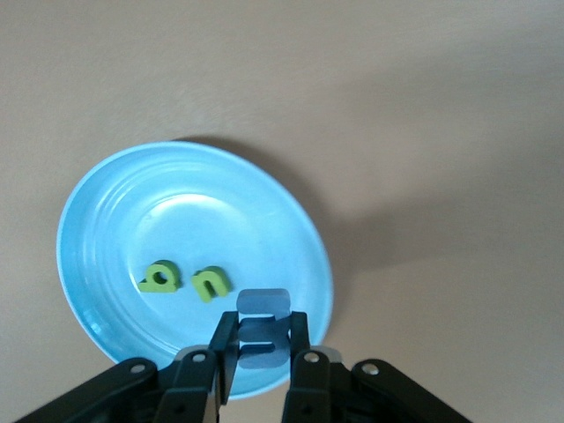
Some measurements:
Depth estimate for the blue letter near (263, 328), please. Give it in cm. 15.2 centimetres from the camera.
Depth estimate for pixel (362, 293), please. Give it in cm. 24.8 centimetres from the camera.
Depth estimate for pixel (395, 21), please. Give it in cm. 19.4 centimetres from the camera.
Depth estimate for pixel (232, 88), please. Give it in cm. 21.8 centimetres from the camera.
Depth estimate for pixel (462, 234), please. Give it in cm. 22.5 centimetres from the camera.
